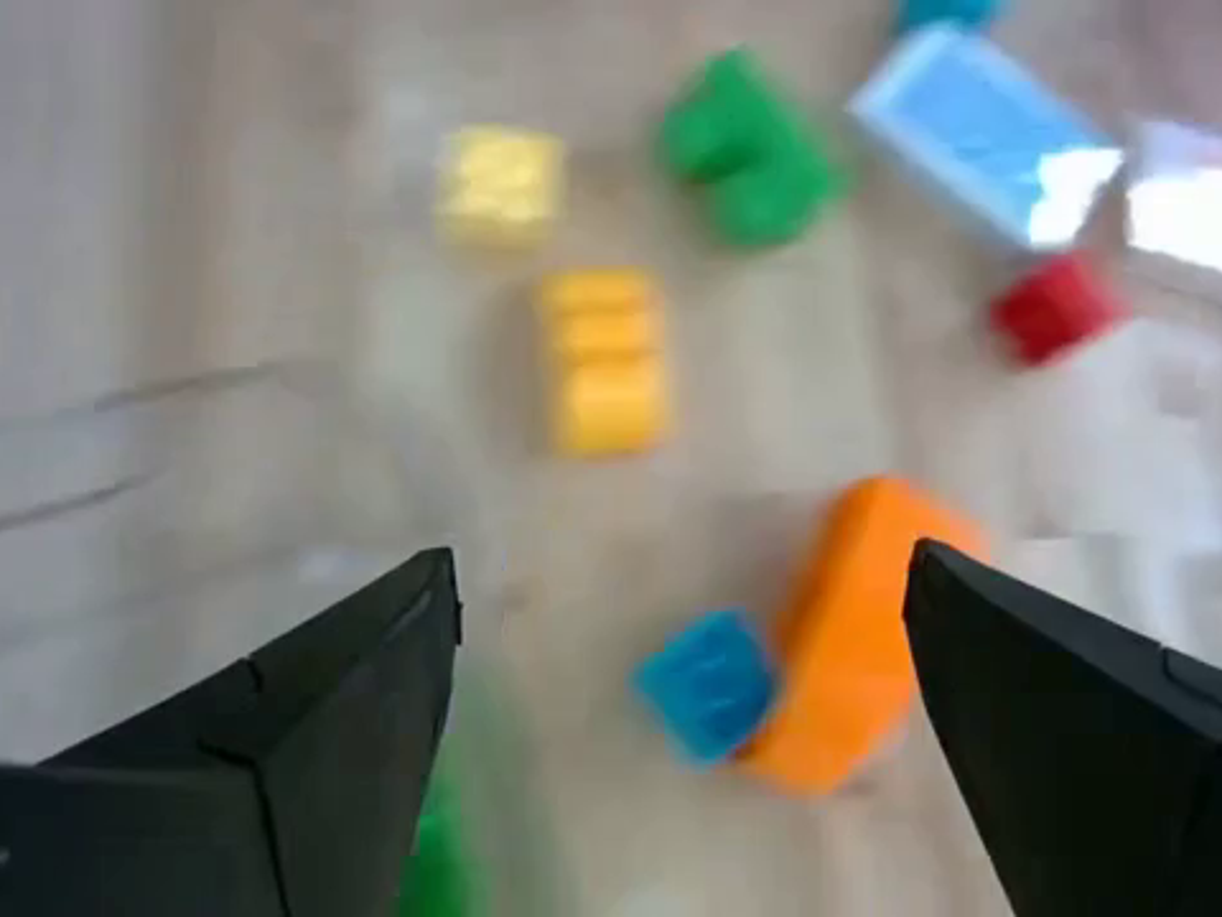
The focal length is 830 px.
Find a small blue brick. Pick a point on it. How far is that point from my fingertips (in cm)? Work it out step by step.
Where the fingertips would meet: at (699, 591), depth ≈ 10.9 cm
Small blue brick: at (706, 683), depth ≈ 23.2 cm
Ahead = object depth - fingertip depth = 23.2 - 10.9 = 12.3 cm
Right of the fingertips ≈ 1.4 cm
Down from the fingertips ≈ 4.7 cm
Straight-line distance = √(ahead² + right² + down²) = √(12.3² + 1.4² + 4.7²) = 13.2 cm
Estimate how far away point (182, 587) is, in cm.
23.3
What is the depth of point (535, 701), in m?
0.242
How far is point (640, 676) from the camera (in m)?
0.229
